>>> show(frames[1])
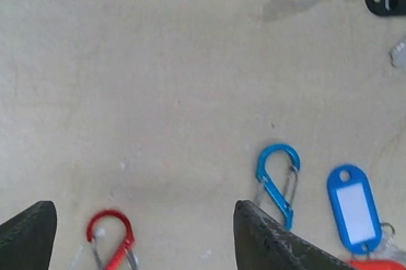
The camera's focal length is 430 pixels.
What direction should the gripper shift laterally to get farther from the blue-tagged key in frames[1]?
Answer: left
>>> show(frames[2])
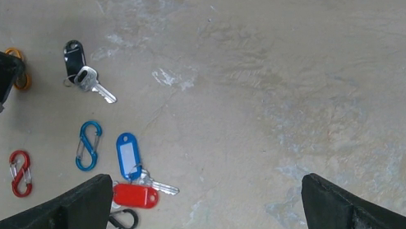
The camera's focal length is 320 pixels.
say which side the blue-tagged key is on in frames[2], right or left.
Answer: left
